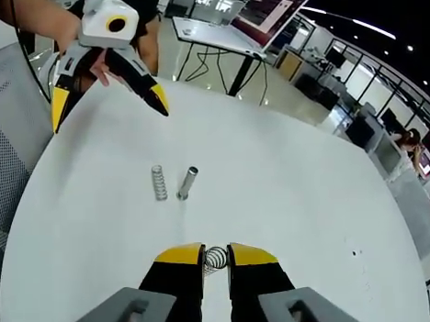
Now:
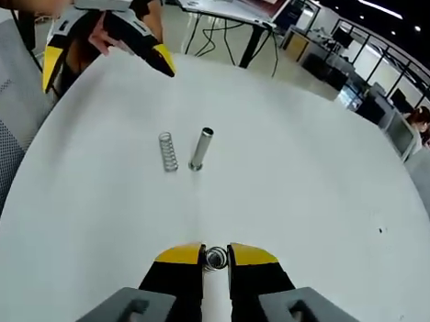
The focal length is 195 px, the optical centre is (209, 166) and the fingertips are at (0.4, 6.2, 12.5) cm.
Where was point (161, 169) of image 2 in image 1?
[153, 198]
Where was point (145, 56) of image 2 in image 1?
[143, 94]
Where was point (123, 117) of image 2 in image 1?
[120, 148]
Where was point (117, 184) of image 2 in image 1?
[115, 209]
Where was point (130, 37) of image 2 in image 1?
[129, 75]
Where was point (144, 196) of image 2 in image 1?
[138, 220]
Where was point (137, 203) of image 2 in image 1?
[132, 225]
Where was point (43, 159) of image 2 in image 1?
[48, 182]
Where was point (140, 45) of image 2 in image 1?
[138, 83]
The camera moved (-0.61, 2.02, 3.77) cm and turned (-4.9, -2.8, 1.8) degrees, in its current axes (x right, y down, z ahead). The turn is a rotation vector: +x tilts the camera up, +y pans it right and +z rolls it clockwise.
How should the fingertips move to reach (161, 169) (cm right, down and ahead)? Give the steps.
Match in image 1: (153, 198)
Lens distortion: too large to triangulate
Estimated depth ≈ 21.8 cm
Right of the camera = (x - centre x) · depth / focal length = (161 - 209) · 21.8 / 195 = -5.4 cm
Down from the camera = (y - centre y) · depth / focal length = (169 - 166) · 21.8 / 195 = 0.3 cm
From the fingertips = (right, down, depth) - fingertips = (-5.4, 0.3, 21.8) - (0.4, 6.2, 12.5) = (-5.8, -5.9, 9.3) cm
Is that point where the fingertips would close? no
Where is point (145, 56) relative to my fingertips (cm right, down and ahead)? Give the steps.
Match in image 1: (143, 94)
Lens distortion: too large to triangulate
Estimated depth ≈ 20.7 cm
Right of the camera ≈ -8.0 cm
Down from the camera ≈ -13.8 cm
From the fingertips = (right, down, depth) - fingertips = (-8.0, -13.8, 20.7) - (0.4, 6.2, 12.5) = (-8.4, -20.0, 8.2) cm
Is that point where the fingertips would close? no
